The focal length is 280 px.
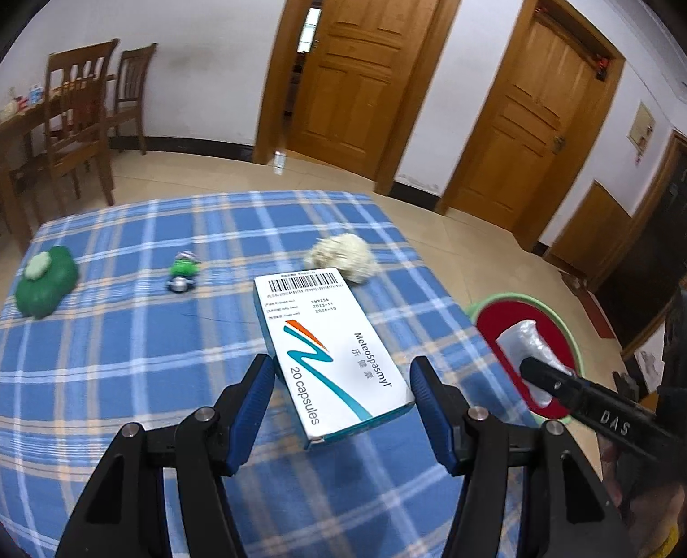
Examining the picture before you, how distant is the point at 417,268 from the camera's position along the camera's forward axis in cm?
34.1

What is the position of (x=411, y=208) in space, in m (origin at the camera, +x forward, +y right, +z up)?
(1.801, 0.461, 0.481)

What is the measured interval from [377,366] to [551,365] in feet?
0.49

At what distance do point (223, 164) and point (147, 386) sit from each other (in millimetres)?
1852

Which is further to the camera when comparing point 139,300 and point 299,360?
point 139,300

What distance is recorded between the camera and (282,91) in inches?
59.44

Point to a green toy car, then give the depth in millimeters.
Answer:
[183, 272], 227 millimeters

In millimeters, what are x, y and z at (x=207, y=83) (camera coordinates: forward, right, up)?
(1341, -912, 1324)

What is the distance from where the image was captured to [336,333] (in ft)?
0.40

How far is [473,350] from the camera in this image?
26.1 centimetres

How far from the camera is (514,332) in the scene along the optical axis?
174 millimetres

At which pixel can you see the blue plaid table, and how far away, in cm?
(123, 351), 16.8 cm

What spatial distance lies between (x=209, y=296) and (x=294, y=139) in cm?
209.0

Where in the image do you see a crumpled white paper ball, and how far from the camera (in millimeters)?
[343, 257], 269 millimeters

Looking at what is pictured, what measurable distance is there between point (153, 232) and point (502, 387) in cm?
42.7

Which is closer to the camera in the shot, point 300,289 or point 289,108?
point 300,289

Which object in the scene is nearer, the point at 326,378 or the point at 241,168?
the point at 326,378

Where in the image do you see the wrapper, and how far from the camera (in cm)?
[528,346], 16.5 cm

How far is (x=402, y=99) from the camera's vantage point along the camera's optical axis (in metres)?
1.53

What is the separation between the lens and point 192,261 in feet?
0.79

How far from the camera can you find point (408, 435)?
18.3 centimetres
